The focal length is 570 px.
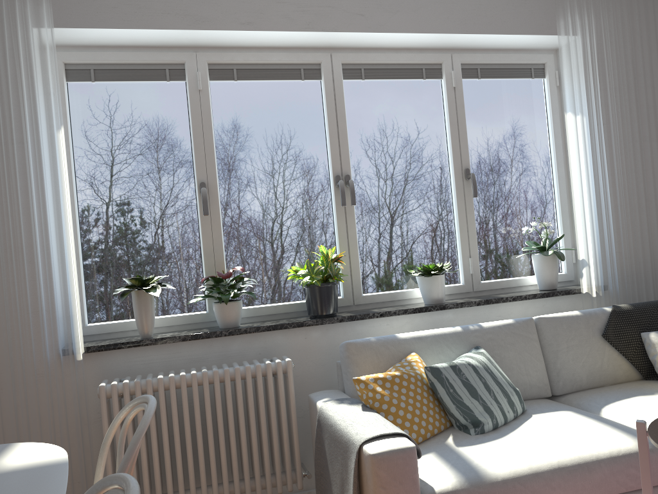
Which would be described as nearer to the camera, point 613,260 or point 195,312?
point 195,312

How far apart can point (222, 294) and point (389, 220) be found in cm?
112

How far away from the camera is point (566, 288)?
343 cm

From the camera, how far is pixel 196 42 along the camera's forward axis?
3.02m

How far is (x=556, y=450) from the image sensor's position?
2.12 meters

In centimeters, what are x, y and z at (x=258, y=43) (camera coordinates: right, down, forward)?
(-38, -116, 311)

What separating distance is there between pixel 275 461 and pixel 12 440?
1174 mm

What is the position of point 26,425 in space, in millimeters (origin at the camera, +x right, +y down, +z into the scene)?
(-1358, 756, 2559)

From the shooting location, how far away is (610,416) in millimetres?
2531

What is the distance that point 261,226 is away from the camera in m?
3.17

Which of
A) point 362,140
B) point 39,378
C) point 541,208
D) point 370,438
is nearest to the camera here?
point 370,438

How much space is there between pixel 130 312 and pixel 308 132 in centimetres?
139

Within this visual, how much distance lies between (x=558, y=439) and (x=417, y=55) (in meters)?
2.28

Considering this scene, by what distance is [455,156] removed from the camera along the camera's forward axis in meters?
3.45

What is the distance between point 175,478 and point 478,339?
1.63 meters

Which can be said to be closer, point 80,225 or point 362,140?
point 80,225

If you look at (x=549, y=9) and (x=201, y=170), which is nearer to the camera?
(x=201, y=170)

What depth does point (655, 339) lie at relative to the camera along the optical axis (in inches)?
115

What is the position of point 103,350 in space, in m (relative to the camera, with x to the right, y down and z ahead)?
(-1.06, 0.44, 2.68)

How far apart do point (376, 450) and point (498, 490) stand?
462 mm

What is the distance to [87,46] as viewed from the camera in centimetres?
294

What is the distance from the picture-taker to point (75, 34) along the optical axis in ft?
9.14

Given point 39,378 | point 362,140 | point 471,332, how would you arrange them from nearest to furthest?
point 39,378, point 471,332, point 362,140
